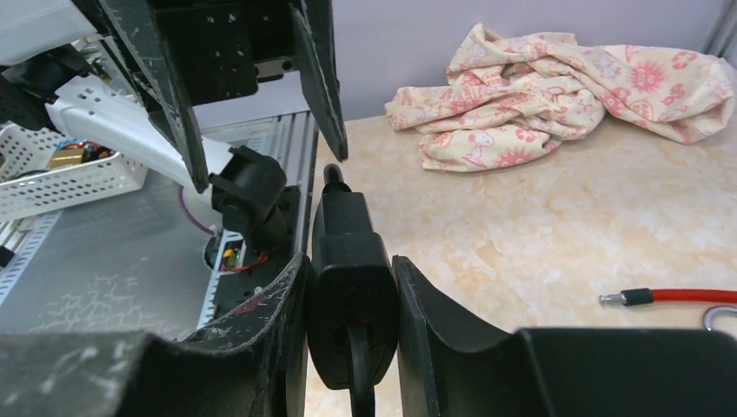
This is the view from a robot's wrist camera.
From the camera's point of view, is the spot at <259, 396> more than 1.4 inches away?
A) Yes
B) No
A
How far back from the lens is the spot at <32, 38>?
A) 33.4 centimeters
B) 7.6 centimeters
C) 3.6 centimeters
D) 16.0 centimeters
A
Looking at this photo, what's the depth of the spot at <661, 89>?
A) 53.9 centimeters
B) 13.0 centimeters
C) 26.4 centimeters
A
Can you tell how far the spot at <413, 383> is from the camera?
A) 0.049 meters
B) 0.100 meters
B
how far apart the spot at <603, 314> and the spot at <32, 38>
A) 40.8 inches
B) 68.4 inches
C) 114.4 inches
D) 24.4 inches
D
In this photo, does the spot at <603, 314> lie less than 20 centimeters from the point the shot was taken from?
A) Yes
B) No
B
